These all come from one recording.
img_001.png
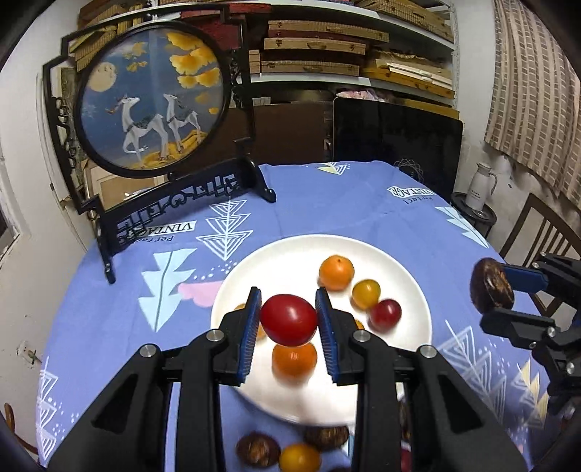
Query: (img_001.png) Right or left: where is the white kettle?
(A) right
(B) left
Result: A
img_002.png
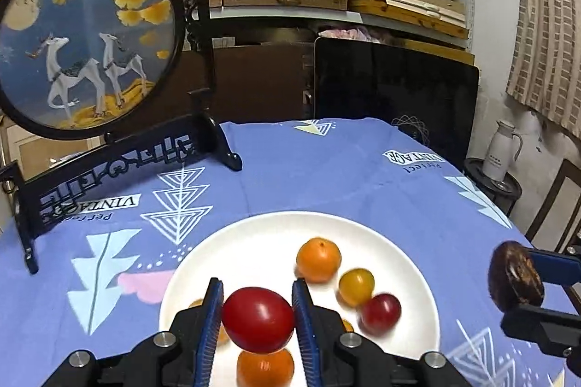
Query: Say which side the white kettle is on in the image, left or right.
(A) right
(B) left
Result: A
